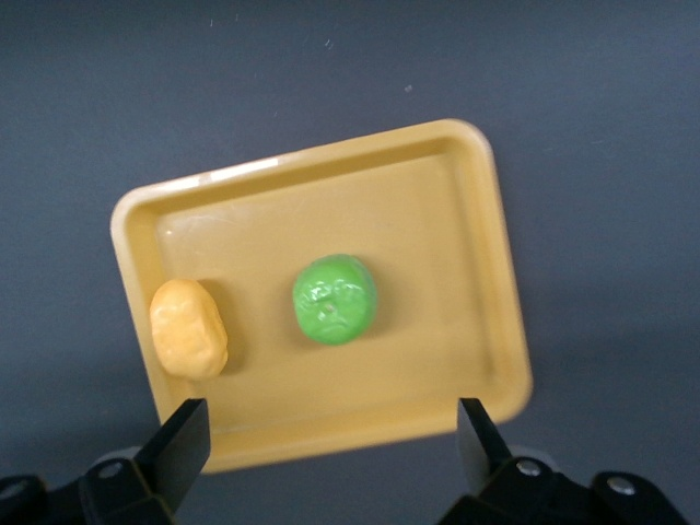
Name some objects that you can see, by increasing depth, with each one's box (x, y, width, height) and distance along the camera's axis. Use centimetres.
green apple: [293, 254, 84, 91]; 33.0 cm
yellow potato: [150, 279, 78, 102]; 34.4 cm
yellow tray: [112, 120, 420, 351]; 38.4 cm

